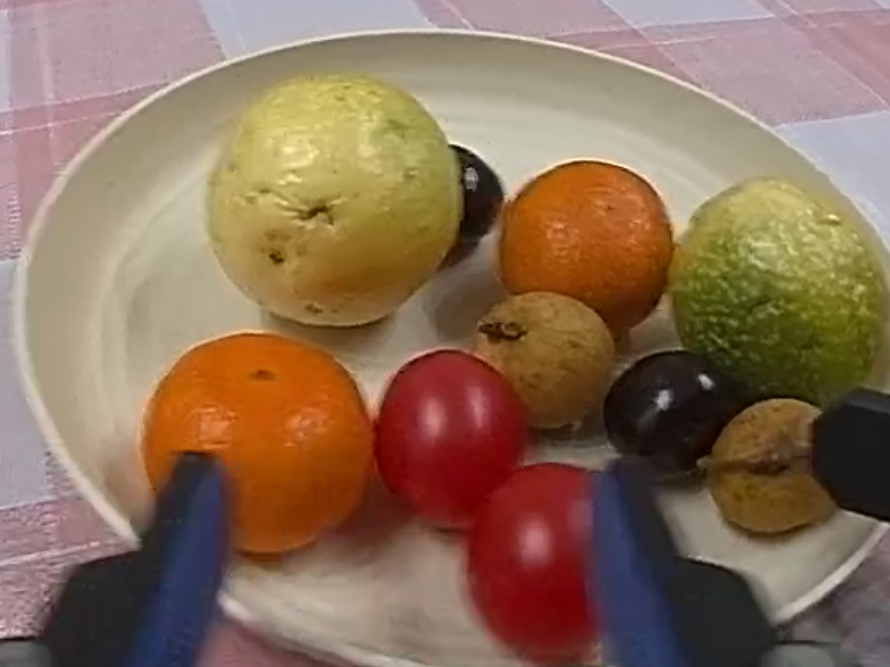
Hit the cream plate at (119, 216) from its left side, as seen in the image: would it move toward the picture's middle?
yes

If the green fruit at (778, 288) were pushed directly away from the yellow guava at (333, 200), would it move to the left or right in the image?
right

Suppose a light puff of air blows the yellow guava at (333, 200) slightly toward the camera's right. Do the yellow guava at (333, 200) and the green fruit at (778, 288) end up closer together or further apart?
closer together

